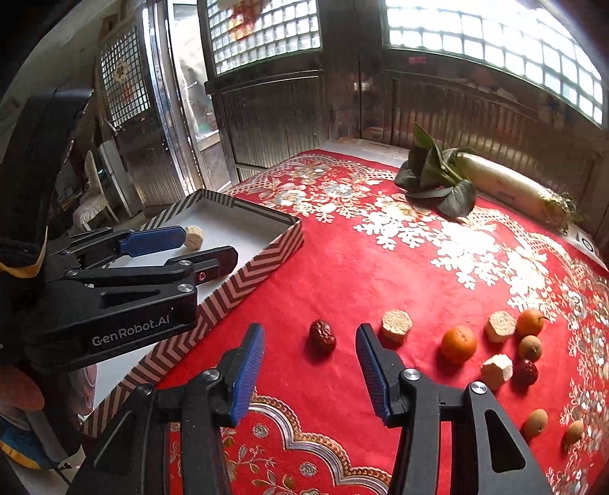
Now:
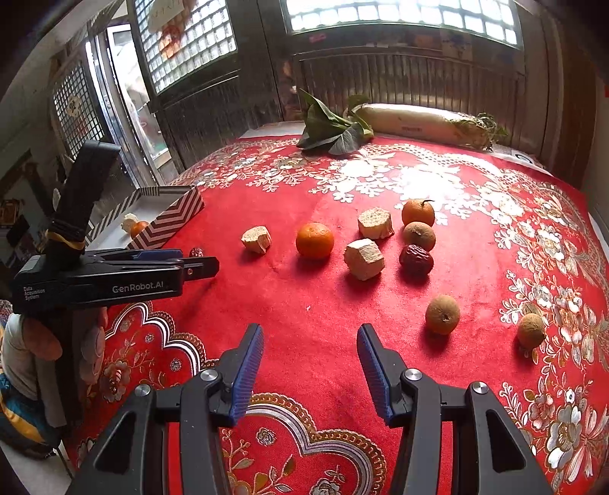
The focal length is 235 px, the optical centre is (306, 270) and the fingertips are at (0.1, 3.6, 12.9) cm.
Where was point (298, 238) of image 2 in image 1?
[447, 341]
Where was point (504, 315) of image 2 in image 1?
[562, 417]
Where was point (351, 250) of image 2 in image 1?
[494, 366]
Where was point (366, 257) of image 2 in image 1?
[505, 376]
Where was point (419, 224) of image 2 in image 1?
[534, 340]
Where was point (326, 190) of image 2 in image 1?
[449, 267]
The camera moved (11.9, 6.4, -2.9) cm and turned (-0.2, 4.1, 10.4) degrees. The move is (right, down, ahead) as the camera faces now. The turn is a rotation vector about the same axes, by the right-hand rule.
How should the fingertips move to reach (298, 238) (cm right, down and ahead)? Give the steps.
Same point in image 1: (447, 341)
Lens distortion: too large to triangulate
Depth ≈ 19.4 cm
Right of the camera = (x − centre x) × depth ÷ focal length = (298 − 306) × 19.4 ÷ 235 = -0.7 cm
Down from the camera = (y − centre y) × depth ÷ focal length = (238 − 270) × 19.4 ÷ 235 = -2.6 cm
From the fingertips = (right, down, depth) − fingertips = (-0.7, -2.6, 19.4) − (0.1, 3.6, 12.9) = (-0.8, -6.2, 6.5) cm
If I closed now, would that point be between the fingertips? no
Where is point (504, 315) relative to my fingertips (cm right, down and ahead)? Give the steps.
Same point in image 1: (562, 417)
Lens distortion: too large to triangulate
Depth ≈ 12.9 cm
Right of the camera ≈ 15.1 cm
Down from the camera ≈ 3.4 cm
From the fingertips = (right, down, depth) − fingertips = (15.1, 3.4, 12.9) − (0.1, 3.6, 12.9) = (15.0, -0.2, 0.0) cm
If I closed now, would that point be between the fingertips? no
